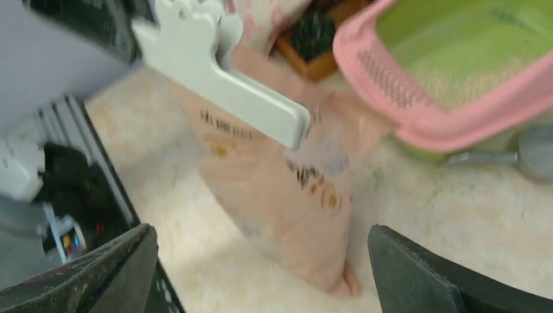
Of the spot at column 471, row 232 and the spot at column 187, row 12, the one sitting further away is the spot at column 471, row 232.
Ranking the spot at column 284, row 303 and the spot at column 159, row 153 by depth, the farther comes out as the spot at column 159, row 153.
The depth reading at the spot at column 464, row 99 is 581 millimetres.
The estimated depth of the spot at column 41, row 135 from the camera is 740 millimetres.
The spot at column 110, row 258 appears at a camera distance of 103 millimetres.
